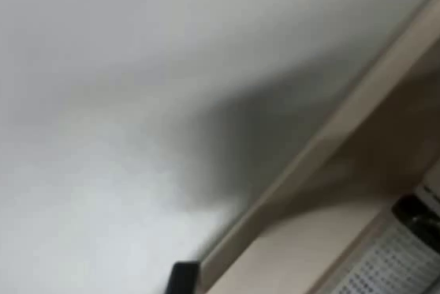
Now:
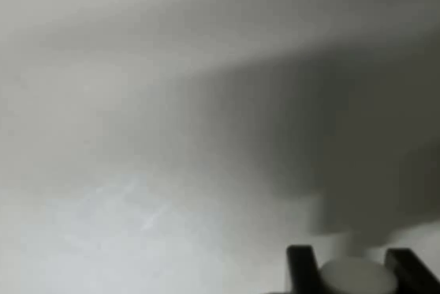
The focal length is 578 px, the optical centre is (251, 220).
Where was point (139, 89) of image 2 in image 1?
out of view
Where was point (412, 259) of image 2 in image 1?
on the gripper
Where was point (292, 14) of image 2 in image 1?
out of view
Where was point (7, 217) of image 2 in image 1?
out of view
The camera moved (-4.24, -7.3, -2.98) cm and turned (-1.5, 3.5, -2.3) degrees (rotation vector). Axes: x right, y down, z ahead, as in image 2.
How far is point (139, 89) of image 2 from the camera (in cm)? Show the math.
Same point in image 1: out of view, so can't triangulate
Depth by eye ≈ 18.6 cm
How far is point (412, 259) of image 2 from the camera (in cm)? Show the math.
Same point in image 1: it moves with the camera, so can't triangulate
Depth by eye ≈ 16.1 cm
